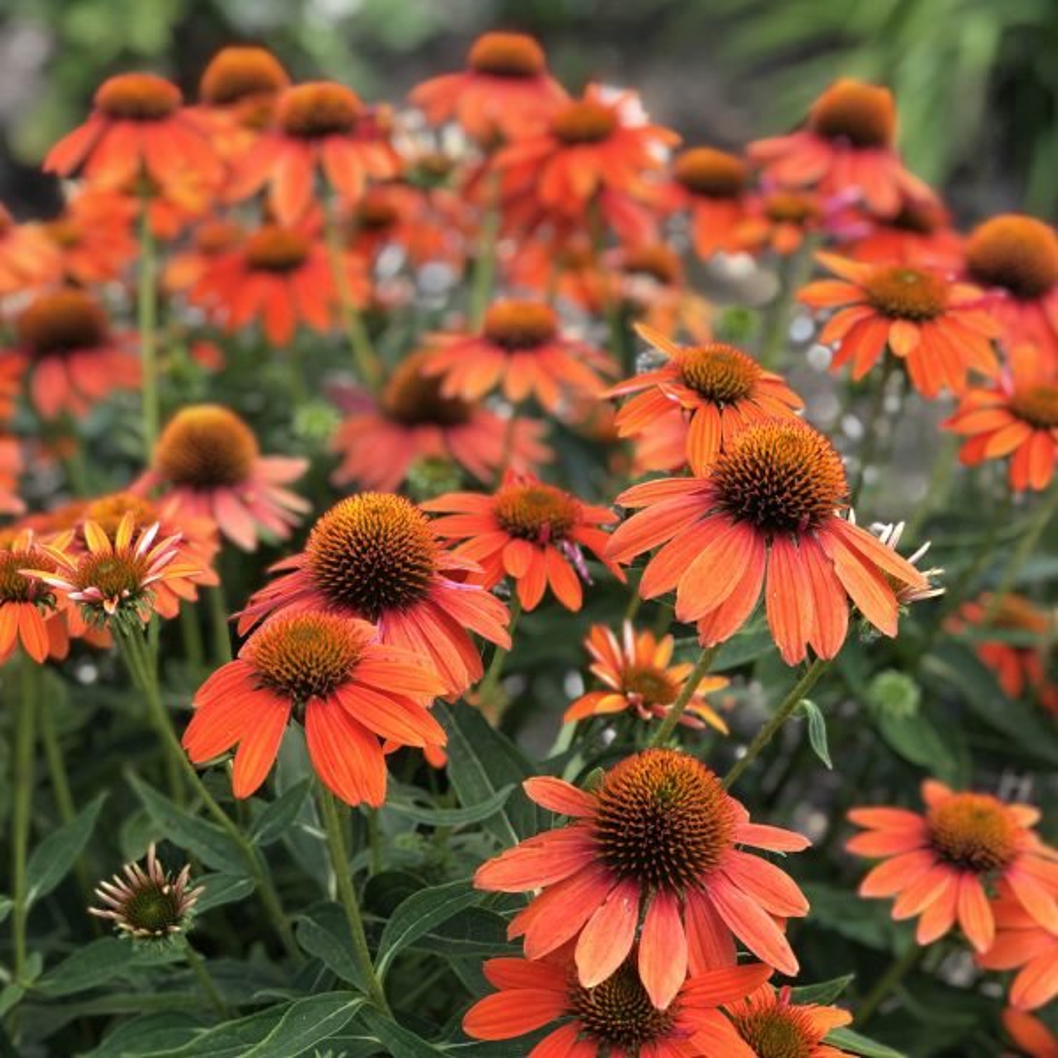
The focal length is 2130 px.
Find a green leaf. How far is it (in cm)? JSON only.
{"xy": [60, 852], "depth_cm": 60.1}
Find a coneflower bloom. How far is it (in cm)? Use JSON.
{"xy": [651, 873], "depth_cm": 49.7}
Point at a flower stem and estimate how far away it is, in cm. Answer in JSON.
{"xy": [350, 896], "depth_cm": 50.6}
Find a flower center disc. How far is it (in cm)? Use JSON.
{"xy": [663, 819], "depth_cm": 49.2}
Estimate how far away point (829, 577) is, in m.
0.507
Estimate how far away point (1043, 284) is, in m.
0.775
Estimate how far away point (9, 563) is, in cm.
55.5
